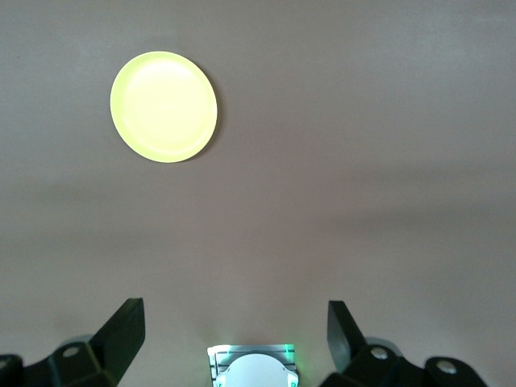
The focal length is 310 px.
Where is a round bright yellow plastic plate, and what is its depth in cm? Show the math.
Position in the image: (164, 102)
Edges: (163, 52), (163, 161)
Size in pixels = 161 - 52 = 109 px
Actual size ≈ 18.4 cm
Distance = focal length * actual size / size in pixels = 310 * 18.4 / 109 = 52.3 cm
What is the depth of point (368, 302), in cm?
65.6
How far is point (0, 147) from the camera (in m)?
0.58
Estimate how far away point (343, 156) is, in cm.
56.7
